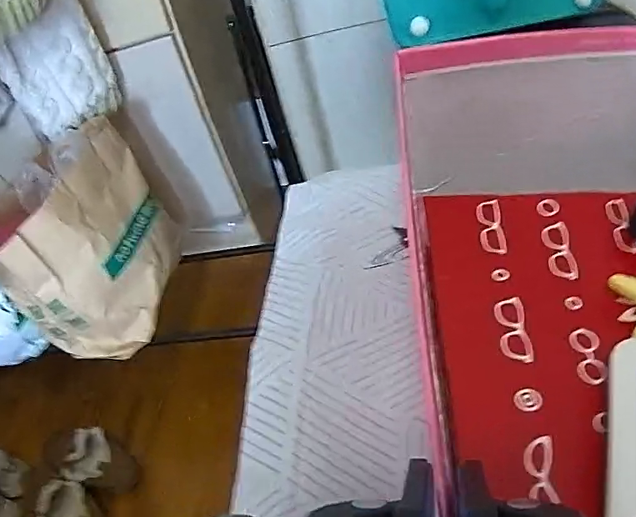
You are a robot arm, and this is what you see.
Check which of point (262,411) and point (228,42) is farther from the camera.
Point (228,42)
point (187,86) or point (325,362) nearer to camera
Point (325,362)
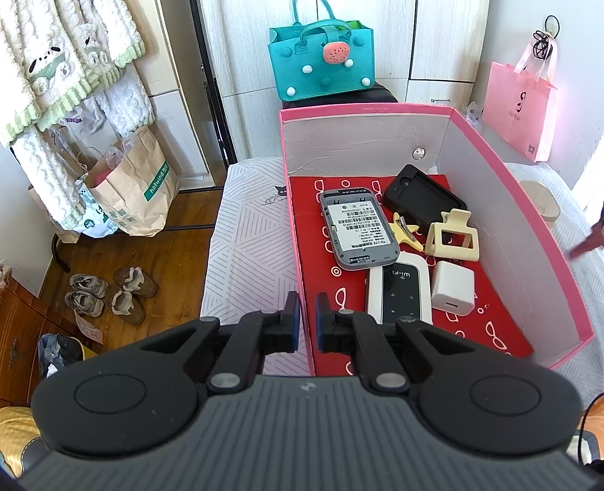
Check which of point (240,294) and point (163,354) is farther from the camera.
Point (240,294)
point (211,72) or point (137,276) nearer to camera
Point (211,72)
